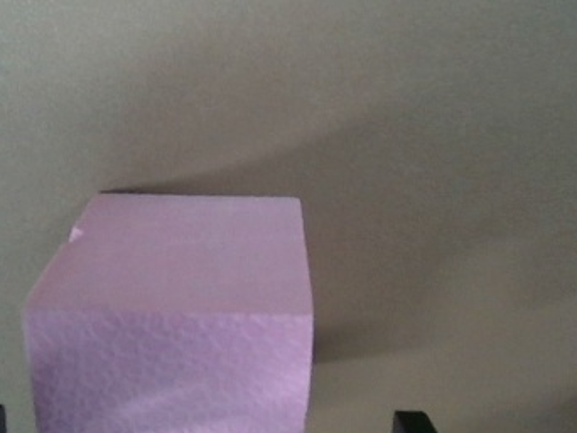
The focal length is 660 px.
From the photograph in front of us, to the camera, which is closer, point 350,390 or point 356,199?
point 356,199

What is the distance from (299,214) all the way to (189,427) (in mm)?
63

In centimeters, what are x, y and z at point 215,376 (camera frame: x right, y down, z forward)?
(-1.6, 3.3, 13.7)

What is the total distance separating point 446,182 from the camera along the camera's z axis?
187 millimetres

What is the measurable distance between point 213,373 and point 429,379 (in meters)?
0.103

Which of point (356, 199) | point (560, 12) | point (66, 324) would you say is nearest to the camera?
point (66, 324)

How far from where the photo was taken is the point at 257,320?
132 millimetres

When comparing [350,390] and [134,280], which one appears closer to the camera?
[134,280]

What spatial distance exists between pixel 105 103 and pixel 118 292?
6.1 centimetres

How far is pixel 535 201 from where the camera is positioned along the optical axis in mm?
191

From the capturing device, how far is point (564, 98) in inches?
7.00

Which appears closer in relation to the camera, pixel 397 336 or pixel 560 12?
pixel 560 12

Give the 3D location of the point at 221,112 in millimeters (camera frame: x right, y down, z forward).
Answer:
(-18, -28, 176)

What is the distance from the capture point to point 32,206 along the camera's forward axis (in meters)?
0.186

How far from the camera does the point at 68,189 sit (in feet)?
0.604

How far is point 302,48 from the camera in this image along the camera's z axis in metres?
0.169

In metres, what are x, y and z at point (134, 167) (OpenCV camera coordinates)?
(-0.044, -0.014, 0.182)

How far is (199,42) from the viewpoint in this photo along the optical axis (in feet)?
0.550

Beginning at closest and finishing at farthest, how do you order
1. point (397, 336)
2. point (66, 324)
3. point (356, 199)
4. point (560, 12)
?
point (66, 324)
point (560, 12)
point (356, 199)
point (397, 336)

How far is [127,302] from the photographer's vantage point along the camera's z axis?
13.3 centimetres

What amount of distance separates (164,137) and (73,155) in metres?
0.027

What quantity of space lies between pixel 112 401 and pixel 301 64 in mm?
95

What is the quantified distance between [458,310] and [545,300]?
1.04 inches
